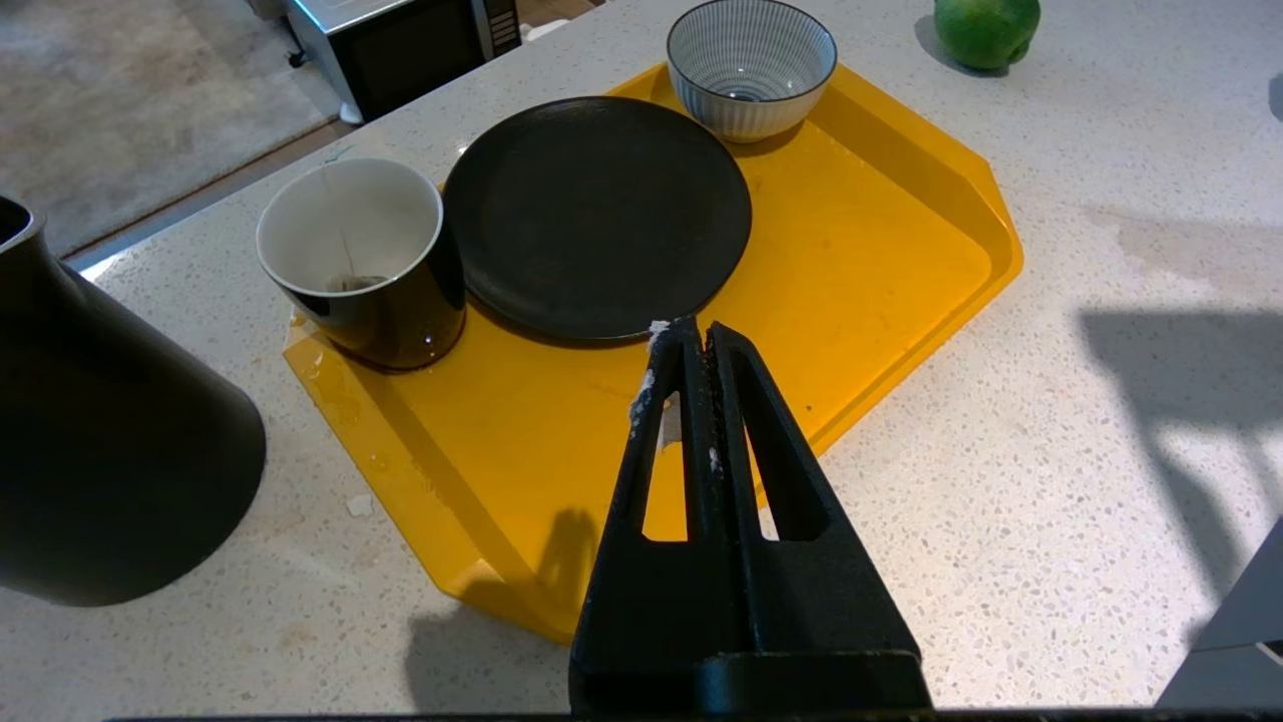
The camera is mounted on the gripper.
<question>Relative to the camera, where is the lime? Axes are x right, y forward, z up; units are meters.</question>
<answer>[0.278, 0.498, 0.254]</answer>
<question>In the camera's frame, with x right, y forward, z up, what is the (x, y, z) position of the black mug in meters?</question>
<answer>[-0.164, 0.376, 0.066]</answer>
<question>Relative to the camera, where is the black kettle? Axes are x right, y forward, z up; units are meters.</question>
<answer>[-0.220, 0.278, -0.027]</answer>
